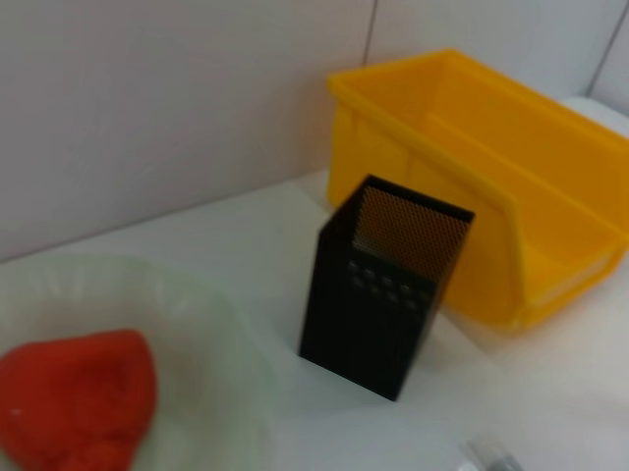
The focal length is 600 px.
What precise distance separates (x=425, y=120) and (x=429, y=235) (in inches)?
7.81

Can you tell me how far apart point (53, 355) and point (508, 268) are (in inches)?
10.48

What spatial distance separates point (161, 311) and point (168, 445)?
78mm

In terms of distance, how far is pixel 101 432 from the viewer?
0.983 feet

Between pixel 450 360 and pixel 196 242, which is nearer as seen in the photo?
pixel 450 360

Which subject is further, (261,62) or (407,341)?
(261,62)

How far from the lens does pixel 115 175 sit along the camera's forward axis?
436mm

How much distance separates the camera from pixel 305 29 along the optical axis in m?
0.460

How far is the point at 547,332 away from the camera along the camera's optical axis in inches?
17.29

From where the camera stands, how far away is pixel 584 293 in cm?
47.6

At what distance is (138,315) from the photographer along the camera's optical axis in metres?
0.367

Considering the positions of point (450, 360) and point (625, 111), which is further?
point (625, 111)

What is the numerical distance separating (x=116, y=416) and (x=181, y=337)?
0.067m

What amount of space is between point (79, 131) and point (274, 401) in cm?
21.8

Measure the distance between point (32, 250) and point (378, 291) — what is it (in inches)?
10.28

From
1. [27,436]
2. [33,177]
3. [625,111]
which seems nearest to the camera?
[27,436]

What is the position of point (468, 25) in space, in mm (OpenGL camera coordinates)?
(151, 202, -570)

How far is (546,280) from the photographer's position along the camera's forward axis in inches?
15.29

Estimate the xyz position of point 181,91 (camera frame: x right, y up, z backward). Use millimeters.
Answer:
(-90, 104, -426)

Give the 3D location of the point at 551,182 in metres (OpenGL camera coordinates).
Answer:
(0.192, 0.045, -0.475)

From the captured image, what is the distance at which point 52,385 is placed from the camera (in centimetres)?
29.2

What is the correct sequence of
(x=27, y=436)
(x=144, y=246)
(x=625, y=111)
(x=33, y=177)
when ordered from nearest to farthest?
1. (x=27, y=436)
2. (x=33, y=177)
3. (x=144, y=246)
4. (x=625, y=111)

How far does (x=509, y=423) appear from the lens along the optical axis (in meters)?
0.375
